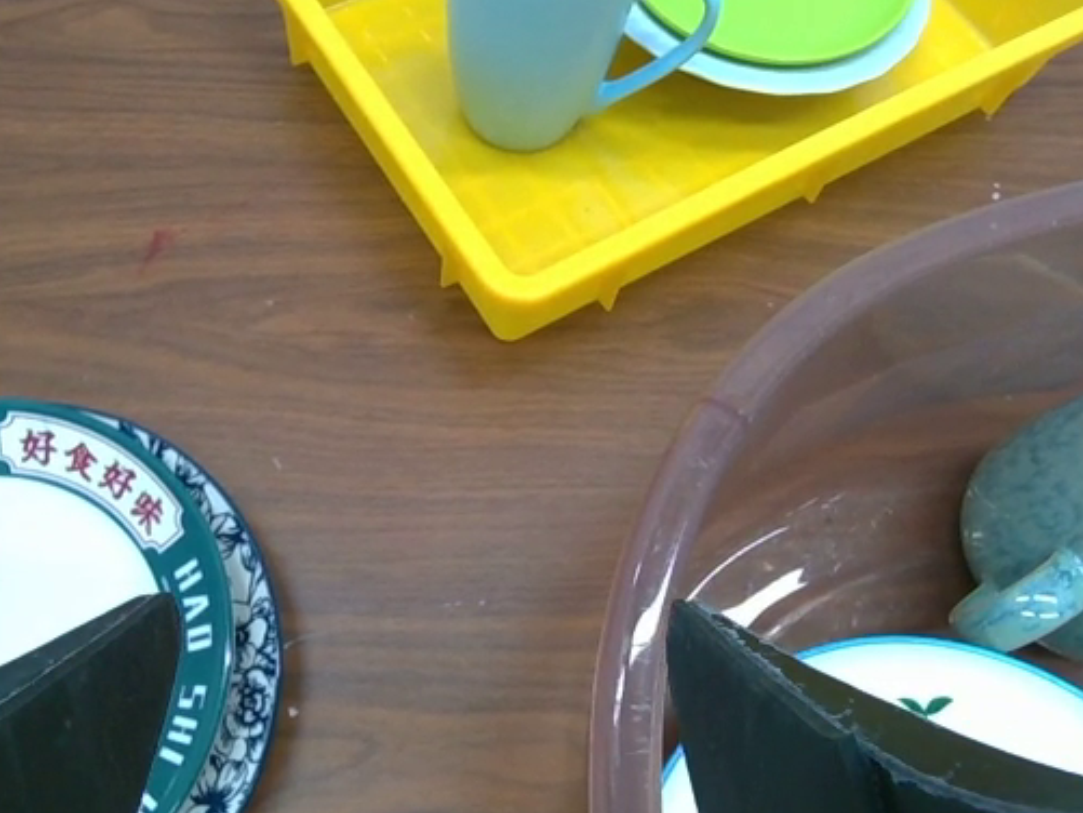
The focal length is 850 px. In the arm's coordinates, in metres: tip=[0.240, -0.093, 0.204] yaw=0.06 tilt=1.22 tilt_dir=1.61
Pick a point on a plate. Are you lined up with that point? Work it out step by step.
Plate: pixel (986, 695)
Going straight down, the gripper lands at: (414, 731)
Gap right in the image ~ 0.200 m
Gap up in the image ~ 0.006 m
Image right, in the arm's axes = (cos(yaw), sin(yaw)) = (cos(0.06), sin(0.06)) = (0.998, 0.060)
Image up, in the arm's axes = (-sin(yaw), cos(yaw)) = (-0.060, 0.998)
Move = gap right * image right + gap up * image up = 0.200 * (0.998, 0.060) + 0.006 * (-0.060, 0.998) = (0.199, 0.018) m
New position = tip + move = (0.240, -0.093) + (0.199, 0.018) = (0.439, -0.075) m
Length of the move = sqrt(0.199**2 + 0.018**2) = 0.200 m
Lined up (within 0.02 m)? 0.200 >= 0.02, so no
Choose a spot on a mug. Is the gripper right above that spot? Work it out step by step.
Mug: pixel (535, 24)
Going straight down, the gripper lands at: (414, 731)
Gap right in the image ~ 0.044 m
Gap up in the image ~ 0.265 m
Image right, in the arm's axes = (cos(yaw), sin(yaw)) = (cos(0.06), sin(0.06)) = (0.998, 0.060)
Image up, in the arm's axes = (-sin(yaw), cos(yaw)) = (-0.060, 0.998)
Move = gap right * image right + gap up * image up = 0.044 * (0.998, 0.060) + 0.265 * (-0.060, 0.998) = (0.028, 0.267) m
New position = tip + move = (0.240, -0.093) + (0.028, 0.267) = (0.268, 0.174) m
Length of the move = sqrt(0.028**2 + 0.267**2) = 0.268 m
Lined up (within 0.02 m)? 0.268 >= 0.02, so no
